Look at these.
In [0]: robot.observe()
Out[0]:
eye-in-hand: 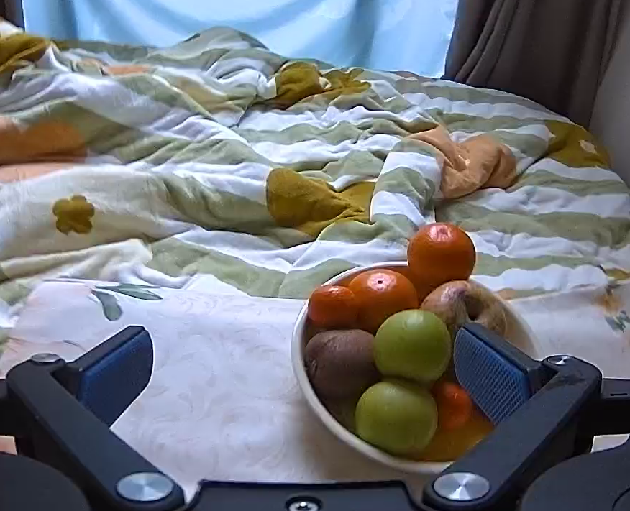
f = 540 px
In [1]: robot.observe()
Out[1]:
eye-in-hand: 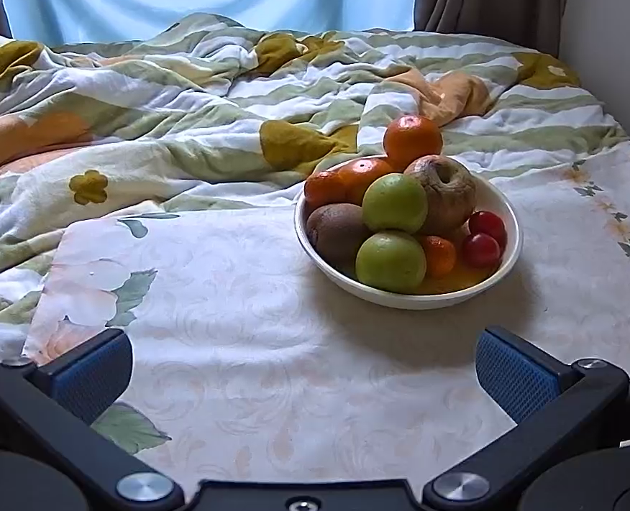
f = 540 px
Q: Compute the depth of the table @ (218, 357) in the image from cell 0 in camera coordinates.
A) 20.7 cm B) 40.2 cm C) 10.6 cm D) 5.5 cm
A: B
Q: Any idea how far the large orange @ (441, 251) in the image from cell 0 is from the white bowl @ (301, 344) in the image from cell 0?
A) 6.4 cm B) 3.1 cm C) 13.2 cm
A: C
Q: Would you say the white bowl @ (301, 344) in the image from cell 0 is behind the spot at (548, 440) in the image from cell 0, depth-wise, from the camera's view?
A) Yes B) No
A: A
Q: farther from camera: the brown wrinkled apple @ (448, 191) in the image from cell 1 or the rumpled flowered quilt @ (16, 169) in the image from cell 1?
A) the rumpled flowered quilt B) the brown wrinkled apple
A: A
